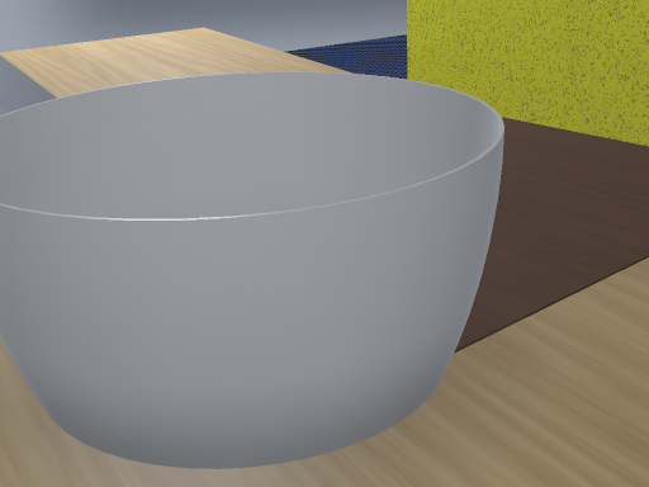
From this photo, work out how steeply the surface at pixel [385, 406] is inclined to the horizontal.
70 degrees.
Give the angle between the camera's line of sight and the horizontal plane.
21 degrees.
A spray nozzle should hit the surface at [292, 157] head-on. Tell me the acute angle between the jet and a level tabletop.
11 degrees.
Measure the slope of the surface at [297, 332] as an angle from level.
80 degrees.
